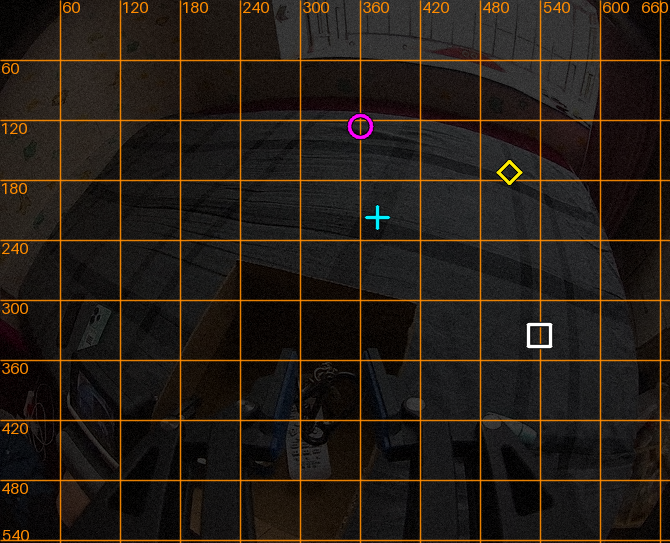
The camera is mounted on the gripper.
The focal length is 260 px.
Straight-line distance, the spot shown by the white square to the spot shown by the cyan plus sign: 14.0 inches.
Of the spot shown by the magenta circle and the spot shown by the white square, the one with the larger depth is the spot shown by the magenta circle.
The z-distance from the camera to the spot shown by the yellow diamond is 20.4 inches.
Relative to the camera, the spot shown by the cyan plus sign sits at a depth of 18.2 inches.
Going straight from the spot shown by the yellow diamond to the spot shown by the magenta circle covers 17.7 inches.
